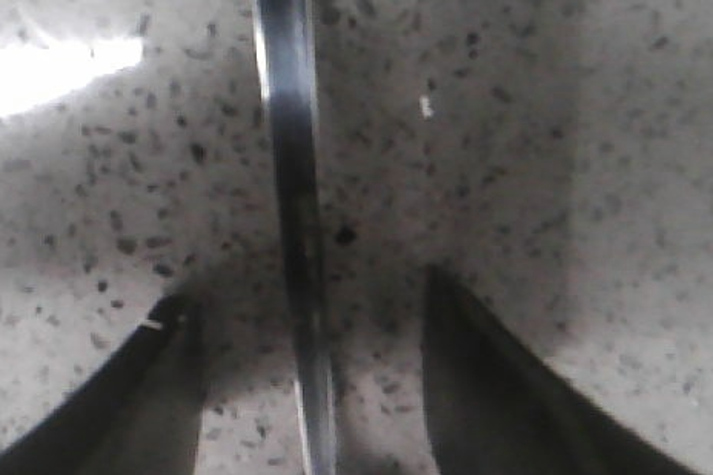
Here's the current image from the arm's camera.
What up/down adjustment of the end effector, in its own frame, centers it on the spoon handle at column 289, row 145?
3.0 centimeters up

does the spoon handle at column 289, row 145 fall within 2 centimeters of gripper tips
no

